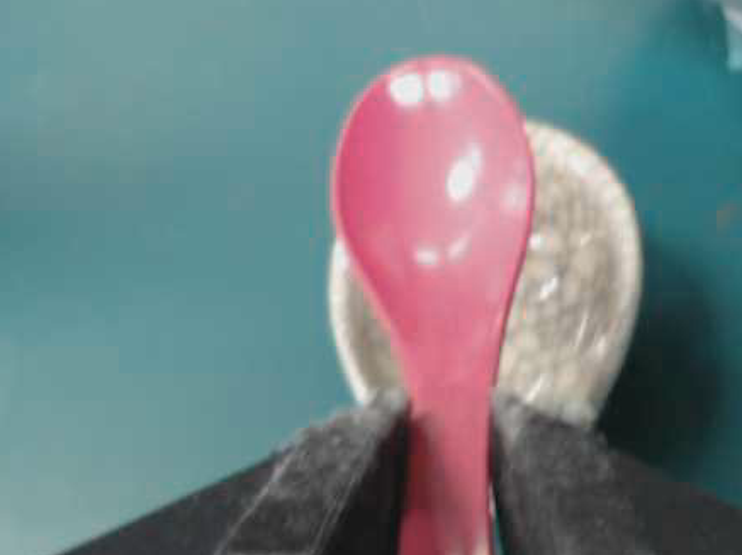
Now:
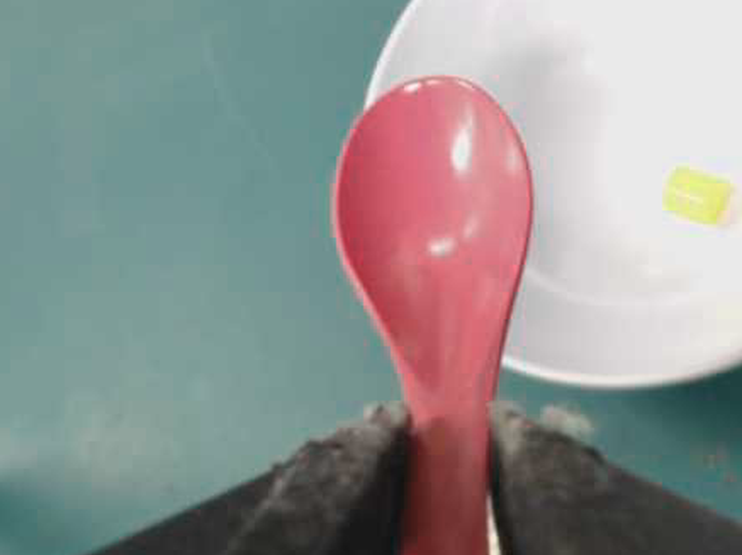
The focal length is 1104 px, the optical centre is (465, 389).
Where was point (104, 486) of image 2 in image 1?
[55, 158]
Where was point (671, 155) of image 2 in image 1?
out of view
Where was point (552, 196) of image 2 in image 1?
out of view
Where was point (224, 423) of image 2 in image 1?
[230, 110]
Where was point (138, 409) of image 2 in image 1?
[125, 89]
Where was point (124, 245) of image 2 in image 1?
out of view
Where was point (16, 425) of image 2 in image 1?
out of view
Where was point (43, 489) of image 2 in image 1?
out of view
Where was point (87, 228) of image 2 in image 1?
out of view
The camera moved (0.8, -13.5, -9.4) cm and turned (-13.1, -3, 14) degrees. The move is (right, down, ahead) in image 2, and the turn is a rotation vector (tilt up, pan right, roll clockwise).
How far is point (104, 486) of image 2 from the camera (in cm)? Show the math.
In image 1: (55, 158)
Lens distortion: small
Corrected for the turn = (55, 158) rotated by (13.1, 3, -14) degrees = (18, -5)
Shift in y = -5 - 486 = -491 px
Pixels from centre = -5 - 389 = -394 px
Depth = (focal length * move down - pixels from centre * move ahead) / shift = (1104 * (-13.5) - (-394) * (-9.4)) / (-491) = (-14904 - 3703.6) / (-491) = -18607.6 / (-491) = 37.9 cm
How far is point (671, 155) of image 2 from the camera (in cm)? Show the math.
In image 1: out of view, so can't triangulate
Depth: about 32.7 cm
